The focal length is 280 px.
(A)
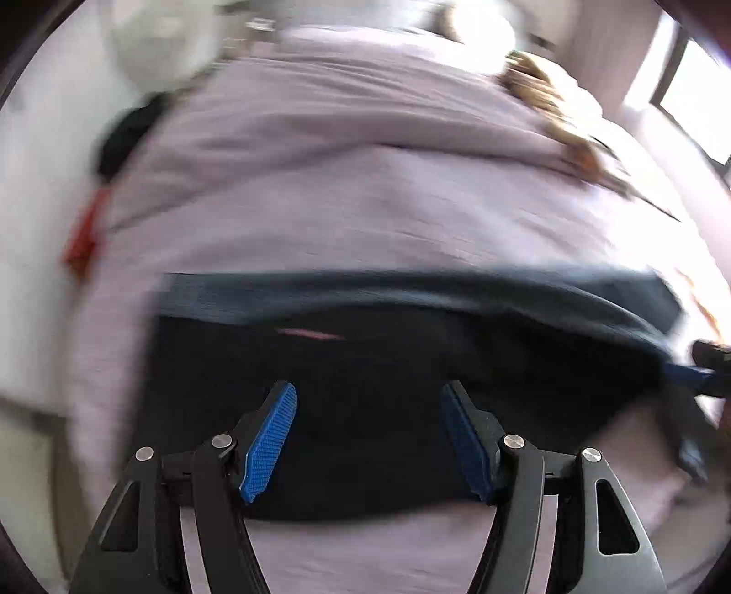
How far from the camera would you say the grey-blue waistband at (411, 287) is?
243 mm
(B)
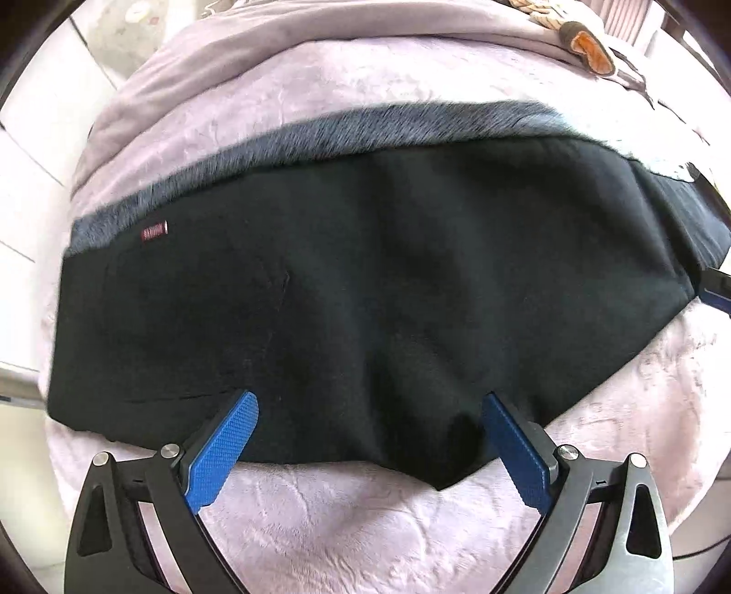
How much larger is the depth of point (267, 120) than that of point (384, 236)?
26 mm
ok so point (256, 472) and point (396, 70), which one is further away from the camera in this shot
point (396, 70)
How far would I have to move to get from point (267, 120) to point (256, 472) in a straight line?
231 mm
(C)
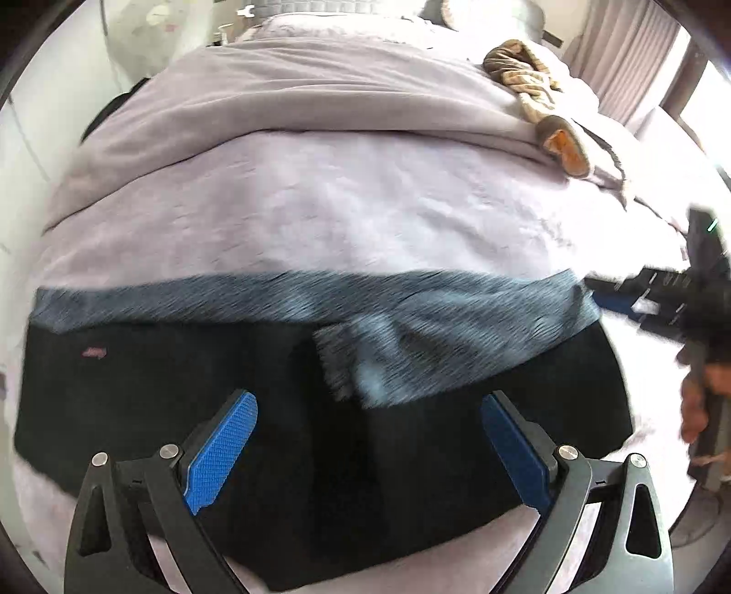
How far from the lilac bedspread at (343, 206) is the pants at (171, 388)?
190 mm
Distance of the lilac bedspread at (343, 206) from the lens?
221 mm
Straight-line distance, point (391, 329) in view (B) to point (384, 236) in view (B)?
47 mm
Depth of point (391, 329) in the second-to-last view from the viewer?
131 mm
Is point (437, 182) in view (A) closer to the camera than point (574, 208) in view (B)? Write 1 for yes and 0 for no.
0
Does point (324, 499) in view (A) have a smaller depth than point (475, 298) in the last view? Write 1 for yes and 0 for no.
1
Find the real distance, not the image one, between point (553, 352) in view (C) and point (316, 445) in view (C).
192 mm
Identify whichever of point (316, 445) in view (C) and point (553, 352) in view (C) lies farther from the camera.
point (553, 352) in view (C)
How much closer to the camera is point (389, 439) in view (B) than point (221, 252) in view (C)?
69 mm
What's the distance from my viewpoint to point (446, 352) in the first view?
224 mm
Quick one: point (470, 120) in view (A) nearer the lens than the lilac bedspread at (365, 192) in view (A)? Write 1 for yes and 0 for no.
0
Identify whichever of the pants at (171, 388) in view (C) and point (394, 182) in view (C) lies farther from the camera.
point (394, 182) in view (C)
